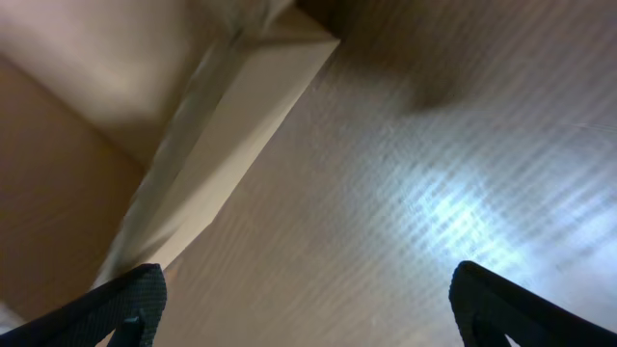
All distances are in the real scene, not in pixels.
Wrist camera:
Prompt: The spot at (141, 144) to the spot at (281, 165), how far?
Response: approximately 90 mm

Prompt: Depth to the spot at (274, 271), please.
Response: approximately 201 mm

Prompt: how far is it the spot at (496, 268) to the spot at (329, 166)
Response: approximately 100 mm

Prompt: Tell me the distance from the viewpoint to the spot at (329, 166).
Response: approximately 161 mm

